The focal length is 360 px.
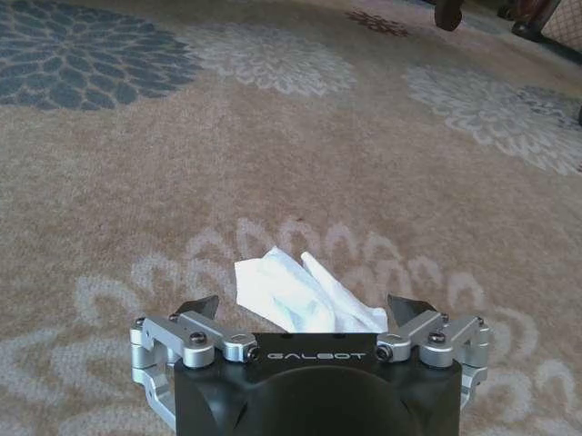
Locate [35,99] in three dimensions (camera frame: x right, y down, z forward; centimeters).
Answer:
(-28.4, -13.8, 39.9)

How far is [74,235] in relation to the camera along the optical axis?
0.281m

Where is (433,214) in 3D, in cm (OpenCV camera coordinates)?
(17.0, -0.7, 40.9)

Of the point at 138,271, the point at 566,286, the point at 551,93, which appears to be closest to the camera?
the point at 138,271

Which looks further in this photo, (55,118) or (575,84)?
(575,84)

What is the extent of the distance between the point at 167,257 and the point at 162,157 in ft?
0.446

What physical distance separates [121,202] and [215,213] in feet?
0.273

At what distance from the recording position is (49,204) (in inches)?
11.68

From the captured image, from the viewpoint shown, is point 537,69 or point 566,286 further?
point 537,69

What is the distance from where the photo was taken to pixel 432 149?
20.84 inches

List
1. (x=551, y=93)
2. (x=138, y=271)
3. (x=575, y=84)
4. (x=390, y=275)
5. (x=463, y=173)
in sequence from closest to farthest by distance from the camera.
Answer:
(x=138, y=271), (x=390, y=275), (x=463, y=173), (x=551, y=93), (x=575, y=84)

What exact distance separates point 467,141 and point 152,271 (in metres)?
0.533

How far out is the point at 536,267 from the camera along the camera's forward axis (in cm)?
38.2

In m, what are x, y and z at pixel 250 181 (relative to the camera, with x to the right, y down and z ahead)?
(-0.038, -0.042, 0.379)

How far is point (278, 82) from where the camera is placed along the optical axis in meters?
0.580

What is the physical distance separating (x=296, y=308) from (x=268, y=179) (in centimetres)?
17.3

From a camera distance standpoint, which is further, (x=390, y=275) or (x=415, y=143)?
(x=415, y=143)

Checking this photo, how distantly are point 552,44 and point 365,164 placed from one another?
1620 mm

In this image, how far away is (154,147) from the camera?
38.4 cm

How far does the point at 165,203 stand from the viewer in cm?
32.9

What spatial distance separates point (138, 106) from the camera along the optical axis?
17.12 inches

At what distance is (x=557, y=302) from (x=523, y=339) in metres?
0.079

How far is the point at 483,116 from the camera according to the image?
2.224ft
